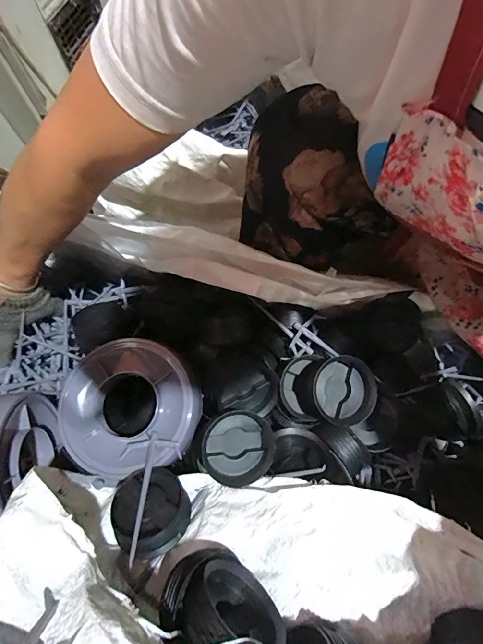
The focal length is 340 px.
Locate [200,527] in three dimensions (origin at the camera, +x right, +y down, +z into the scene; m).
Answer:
(-0.039, 0.197, 0.325)

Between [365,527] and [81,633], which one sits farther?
[365,527]

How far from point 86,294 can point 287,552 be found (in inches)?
18.21

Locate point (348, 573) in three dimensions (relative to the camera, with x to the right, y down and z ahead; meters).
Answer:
(0.095, 0.223, 0.300)

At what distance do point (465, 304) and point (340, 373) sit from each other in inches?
6.99

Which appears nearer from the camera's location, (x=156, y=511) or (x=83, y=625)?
(x=83, y=625)

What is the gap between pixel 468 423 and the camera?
0.414 m

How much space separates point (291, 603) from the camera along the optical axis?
0.933ft

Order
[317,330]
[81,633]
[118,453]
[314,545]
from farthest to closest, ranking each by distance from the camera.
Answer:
[317,330] → [118,453] → [314,545] → [81,633]

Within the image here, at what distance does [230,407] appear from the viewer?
400 mm

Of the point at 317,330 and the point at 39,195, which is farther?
the point at 317,330

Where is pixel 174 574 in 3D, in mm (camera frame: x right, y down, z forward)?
(-57, 214, 286)

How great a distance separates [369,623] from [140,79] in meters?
0.453

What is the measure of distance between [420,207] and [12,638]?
42.2cm

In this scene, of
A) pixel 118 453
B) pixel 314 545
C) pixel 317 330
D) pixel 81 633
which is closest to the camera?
pixel 81 633

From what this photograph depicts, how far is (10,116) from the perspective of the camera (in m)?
0.548

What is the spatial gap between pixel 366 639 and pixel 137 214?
1.915 ft

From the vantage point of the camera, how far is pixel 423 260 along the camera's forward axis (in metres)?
0.415

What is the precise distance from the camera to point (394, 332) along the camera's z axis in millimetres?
448

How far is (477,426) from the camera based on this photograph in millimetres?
408

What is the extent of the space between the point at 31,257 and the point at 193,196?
0.745ft

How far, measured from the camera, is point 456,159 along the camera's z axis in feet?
0.664

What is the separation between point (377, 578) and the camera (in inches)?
11.92
